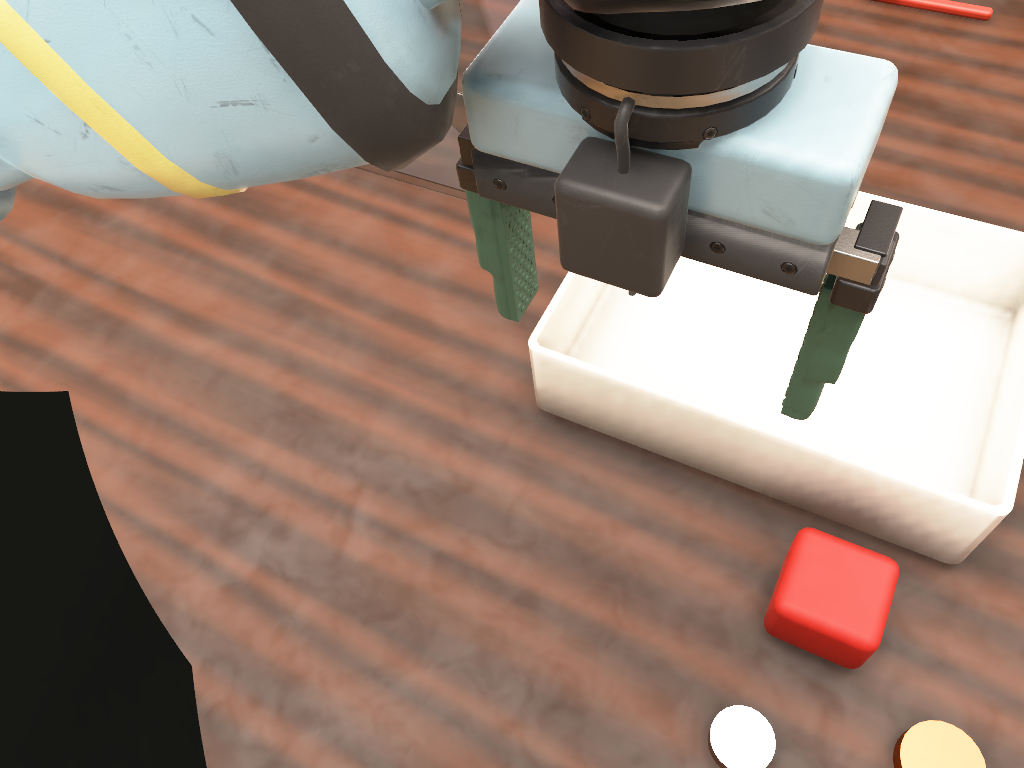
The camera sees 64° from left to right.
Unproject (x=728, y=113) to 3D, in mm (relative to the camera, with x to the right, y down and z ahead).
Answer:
(53, -66, 201)

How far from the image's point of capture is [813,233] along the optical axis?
0.711ft

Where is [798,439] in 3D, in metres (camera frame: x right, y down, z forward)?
(0.170, 0.033, 0.492)

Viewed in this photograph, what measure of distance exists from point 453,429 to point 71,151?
43.7 centimetres

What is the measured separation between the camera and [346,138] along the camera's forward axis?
0.173 metres

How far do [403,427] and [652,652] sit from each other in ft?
0.786

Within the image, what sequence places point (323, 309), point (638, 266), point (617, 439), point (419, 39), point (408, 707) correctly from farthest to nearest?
point (323, 309) → point (617, 439) → point (408, 707) → point (638, 266) → point (419, 39)

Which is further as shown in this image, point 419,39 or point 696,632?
point 696,632

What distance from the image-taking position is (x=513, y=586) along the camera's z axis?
542 millimetres

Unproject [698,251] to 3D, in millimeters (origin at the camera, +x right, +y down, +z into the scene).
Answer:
(55, -39, 244)

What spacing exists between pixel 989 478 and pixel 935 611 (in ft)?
0.289

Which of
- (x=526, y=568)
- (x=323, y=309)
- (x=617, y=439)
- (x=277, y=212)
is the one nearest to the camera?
(x=526, y=568)

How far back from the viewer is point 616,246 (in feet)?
0.737

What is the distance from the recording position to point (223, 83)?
0.164m

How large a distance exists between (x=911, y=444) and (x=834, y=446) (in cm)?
5.1

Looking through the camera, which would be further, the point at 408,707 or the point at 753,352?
the point at 753,352

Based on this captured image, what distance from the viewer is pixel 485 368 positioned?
2.099ft

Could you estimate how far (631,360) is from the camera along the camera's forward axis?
625mm

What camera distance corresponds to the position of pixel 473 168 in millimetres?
281

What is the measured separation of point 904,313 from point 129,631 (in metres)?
0.681

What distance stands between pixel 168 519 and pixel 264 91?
498 millimetres

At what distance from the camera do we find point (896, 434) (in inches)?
22.43

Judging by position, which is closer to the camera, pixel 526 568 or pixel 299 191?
pixel 526 568
